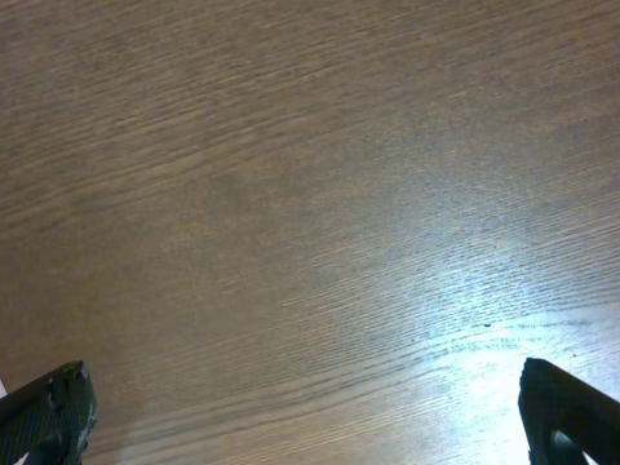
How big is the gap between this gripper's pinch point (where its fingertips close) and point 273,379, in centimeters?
18.2

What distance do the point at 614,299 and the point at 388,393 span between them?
15.9 centimetres

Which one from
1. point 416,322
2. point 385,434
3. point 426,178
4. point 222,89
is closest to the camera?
point 222,89

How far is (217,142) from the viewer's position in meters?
0.22

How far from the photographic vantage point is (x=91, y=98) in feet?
0.69

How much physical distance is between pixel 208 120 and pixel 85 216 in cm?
8.6

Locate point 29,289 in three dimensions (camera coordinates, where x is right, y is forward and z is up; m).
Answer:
(-0.162, 0.234, -0.033)

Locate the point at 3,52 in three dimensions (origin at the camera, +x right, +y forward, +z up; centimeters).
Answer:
(-15.2, 20.0, 8.9)

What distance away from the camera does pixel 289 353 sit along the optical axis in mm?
262

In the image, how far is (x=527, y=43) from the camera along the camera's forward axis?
0.740 ft

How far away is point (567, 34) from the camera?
0.744 ft

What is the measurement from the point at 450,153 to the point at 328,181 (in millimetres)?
70

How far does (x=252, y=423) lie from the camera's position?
0.897 ft

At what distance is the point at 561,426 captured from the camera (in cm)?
8.2

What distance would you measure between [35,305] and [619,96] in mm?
354

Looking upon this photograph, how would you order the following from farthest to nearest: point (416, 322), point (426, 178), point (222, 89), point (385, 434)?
point (385, 434) → point (416, 322) → point (426, 178) → point (222, 89)

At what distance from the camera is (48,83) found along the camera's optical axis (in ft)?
0.68

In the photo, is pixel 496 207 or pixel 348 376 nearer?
pixel 496 207

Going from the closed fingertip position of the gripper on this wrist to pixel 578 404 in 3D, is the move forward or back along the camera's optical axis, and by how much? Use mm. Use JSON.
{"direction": "back", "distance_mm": 18}

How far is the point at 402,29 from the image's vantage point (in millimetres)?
217

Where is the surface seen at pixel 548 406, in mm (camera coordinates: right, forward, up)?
(48, 86, -35)

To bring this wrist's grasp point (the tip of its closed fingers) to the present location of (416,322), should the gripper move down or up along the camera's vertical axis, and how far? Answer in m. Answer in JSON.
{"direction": "down", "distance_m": 0.022}

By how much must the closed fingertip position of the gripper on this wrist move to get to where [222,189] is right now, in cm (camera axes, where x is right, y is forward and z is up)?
(-4.5, 13.5, 5.8)

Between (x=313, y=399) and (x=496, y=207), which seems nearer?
(x=496, y=207)

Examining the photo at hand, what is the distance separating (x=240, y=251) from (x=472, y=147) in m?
0.14

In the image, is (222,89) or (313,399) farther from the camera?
(313,399)

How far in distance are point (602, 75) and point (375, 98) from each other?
0.421 feet
